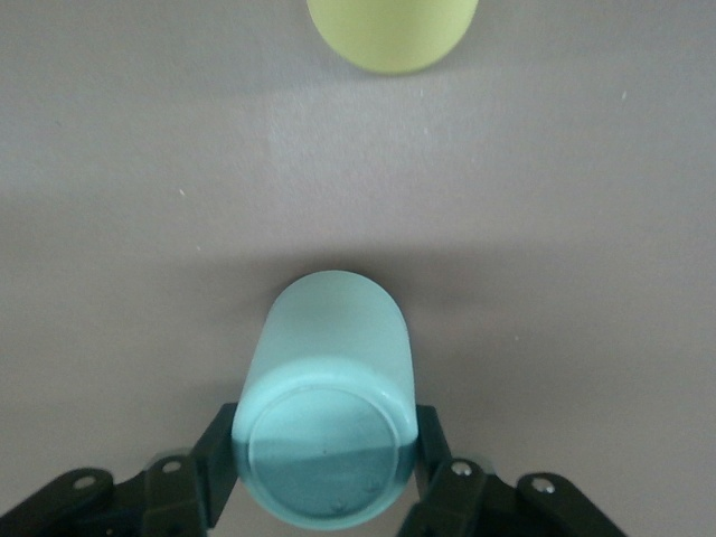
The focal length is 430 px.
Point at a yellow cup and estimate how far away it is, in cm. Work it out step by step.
Location: (384, 36)
Opposite edges: (322, 36), (462, 36)
Size in pixels = 462 − 322 = 140 px
True size ≈ 5.9 cm
Distance from the camera = focal length × true size ÷ size in pixels = 430 × 5.9 ÷ 140 = 18.1 cm
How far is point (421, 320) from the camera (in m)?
0.207
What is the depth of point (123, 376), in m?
0.213
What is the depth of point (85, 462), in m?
0.220
